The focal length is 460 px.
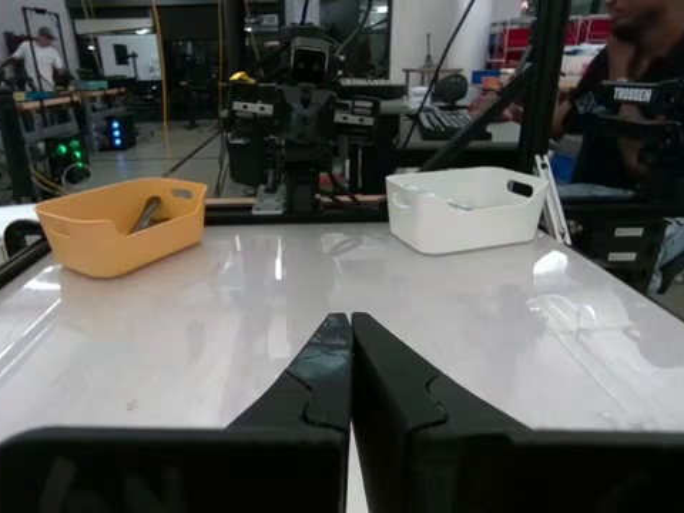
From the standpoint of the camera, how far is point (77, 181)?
3.055 m

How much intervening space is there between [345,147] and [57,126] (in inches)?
122.22

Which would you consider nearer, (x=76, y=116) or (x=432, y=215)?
(x=432, y=215)

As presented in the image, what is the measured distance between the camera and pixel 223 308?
0.500 m

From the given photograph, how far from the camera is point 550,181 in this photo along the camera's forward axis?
71.3 cm

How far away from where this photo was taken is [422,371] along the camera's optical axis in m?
0.077

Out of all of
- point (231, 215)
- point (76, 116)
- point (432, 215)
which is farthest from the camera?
point (76, 116)

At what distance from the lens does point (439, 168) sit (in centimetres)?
78.0

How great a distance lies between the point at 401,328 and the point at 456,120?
858 mm

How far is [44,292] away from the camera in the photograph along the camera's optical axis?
0.524 meters

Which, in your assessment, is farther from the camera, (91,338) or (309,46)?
(309,46)

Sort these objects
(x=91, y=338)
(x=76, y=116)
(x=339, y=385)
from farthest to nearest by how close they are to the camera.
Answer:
1. (x=76, y=116)
2. (x=91, y=338)
3. (x=339, y=385)

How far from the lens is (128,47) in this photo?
3581 mm

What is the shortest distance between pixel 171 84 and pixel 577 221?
3.614m

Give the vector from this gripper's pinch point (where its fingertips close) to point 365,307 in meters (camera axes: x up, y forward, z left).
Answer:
(-0.035, 0.398, -0.024)

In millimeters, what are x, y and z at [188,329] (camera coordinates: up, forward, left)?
(-75, 459, 157)

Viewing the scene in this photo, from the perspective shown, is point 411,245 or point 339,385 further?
point 411,245

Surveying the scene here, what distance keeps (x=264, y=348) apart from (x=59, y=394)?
0.585 ft

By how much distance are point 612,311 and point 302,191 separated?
0.456 m

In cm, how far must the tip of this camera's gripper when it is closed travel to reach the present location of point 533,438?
7.5

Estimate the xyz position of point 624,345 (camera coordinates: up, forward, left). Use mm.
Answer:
(-82, 446, -260)

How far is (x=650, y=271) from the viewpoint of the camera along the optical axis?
0.897m

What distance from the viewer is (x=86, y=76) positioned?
11.569 feet

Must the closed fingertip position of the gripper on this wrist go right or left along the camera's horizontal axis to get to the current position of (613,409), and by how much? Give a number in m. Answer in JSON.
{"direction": "right", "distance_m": 0.204}

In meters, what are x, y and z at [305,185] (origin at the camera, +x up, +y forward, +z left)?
(0.115, 0.751, 0.060)

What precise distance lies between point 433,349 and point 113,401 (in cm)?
28.2

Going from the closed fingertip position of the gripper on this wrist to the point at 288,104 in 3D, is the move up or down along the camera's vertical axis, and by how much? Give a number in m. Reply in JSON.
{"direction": "up", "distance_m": 0.200}
